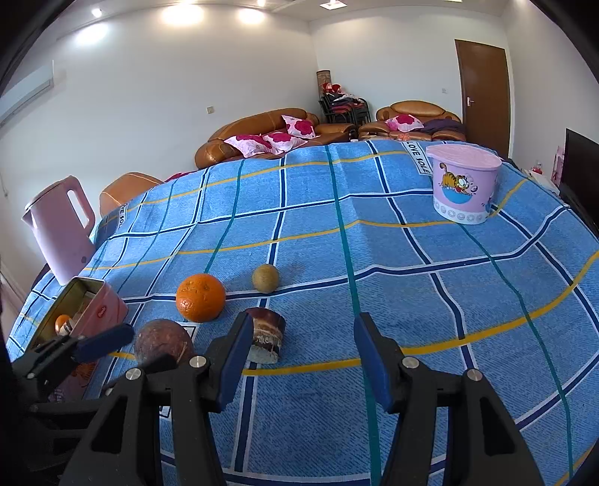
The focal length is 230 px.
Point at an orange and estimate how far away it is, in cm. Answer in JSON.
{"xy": [200, 294], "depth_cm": 17.5}
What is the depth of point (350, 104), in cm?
298.7
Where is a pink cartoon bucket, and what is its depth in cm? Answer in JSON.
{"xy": [464, 171], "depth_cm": 19.4}
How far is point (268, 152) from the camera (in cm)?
210.5
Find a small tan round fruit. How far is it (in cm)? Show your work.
Location: (265, 277)
Endpoints: (265, 264), (265, 293)
Span in the image = 293 - 264 = 29 px
Actual span ≈ 2.6 cm
Distance from the camera = focal length × actual span / span in the image = 230 × 2.6 / 29 = 20.6 cm
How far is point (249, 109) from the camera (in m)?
2.54
